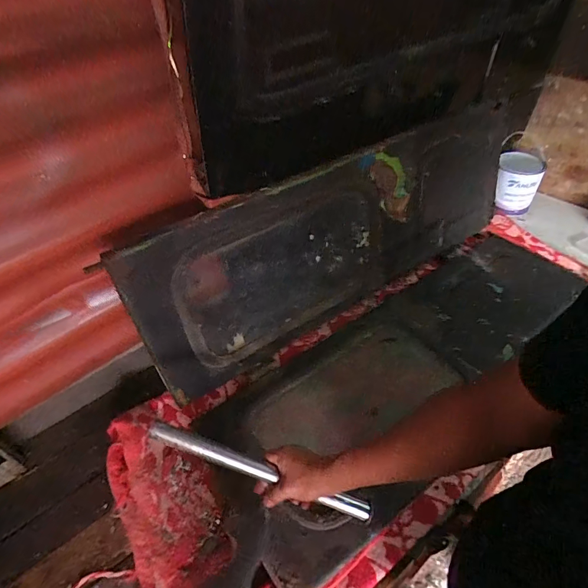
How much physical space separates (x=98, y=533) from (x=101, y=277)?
0.44 metres

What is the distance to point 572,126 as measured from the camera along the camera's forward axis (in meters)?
1.15

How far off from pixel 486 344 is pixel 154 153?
2.538ft

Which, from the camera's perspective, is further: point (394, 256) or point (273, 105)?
point (394, 256)

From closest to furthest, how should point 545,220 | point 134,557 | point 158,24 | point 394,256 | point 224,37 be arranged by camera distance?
point 158,24 → point 224,37 → point 134,557 → point 394,256 → point 545,220

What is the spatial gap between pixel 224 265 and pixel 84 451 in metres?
0.51

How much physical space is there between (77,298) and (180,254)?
189mm

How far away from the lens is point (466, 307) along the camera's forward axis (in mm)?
918

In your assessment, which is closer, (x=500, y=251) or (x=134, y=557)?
(x=134, y=557)

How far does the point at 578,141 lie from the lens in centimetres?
116.6

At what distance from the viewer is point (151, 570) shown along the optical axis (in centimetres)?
61.1

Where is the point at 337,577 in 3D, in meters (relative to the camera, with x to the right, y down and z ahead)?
(0.066, 0.434, 0.588)

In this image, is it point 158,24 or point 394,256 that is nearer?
point 158,24

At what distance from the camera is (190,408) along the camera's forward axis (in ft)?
2.64

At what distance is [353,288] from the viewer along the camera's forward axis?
35.82 inches

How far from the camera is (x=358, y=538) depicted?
60.9 centimetres

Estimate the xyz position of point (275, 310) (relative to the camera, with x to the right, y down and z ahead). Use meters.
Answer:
(-0.037, 0.033, 0.786)

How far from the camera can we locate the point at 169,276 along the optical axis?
0.63m

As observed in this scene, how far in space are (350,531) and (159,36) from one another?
77.5 cm

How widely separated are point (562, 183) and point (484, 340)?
0.71 m

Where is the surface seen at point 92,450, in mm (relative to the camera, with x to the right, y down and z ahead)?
(-425, 331, 811)

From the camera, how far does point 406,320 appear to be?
89.4cm

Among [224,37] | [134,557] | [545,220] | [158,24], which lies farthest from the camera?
[545,220]
